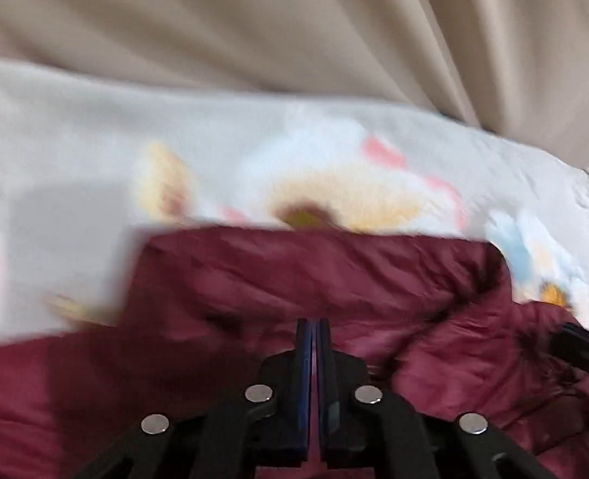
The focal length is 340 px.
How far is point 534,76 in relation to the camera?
0.25m

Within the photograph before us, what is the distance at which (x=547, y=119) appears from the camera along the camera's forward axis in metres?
0.31

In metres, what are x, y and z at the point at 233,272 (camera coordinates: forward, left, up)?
(0.145, 0.027, -0.014)

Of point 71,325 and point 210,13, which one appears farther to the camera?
point 210,13

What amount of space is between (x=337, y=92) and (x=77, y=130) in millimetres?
206

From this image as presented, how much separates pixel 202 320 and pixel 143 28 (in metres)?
0.20

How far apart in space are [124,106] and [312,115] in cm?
14.0

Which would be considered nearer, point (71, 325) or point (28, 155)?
point (71, 325)

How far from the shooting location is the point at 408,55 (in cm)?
23.4

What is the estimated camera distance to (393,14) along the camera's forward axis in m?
0.20

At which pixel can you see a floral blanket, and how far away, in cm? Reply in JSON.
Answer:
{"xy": [40, 147], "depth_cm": 16.5}

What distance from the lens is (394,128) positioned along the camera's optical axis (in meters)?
0.26

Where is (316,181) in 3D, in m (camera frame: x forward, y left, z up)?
(0.210, -0.014, 0.036)

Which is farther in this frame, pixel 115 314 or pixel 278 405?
pixel 115 314

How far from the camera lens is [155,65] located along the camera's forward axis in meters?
0.21

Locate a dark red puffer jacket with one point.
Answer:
[325, 279]

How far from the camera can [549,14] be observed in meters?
0.18

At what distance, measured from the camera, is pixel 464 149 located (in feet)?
0.90

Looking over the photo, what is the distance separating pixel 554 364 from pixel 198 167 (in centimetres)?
25.9
